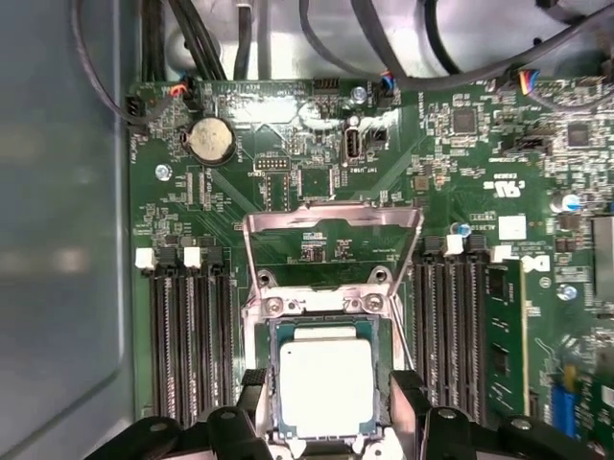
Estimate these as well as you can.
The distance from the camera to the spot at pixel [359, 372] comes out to one hundred seventy-three millimetres.
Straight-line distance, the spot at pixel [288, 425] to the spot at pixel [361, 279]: seventy-six millimetres.
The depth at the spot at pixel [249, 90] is one hundred eighty-two millimetres.
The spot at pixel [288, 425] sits one hundred seventy-four millimetres from the camera.
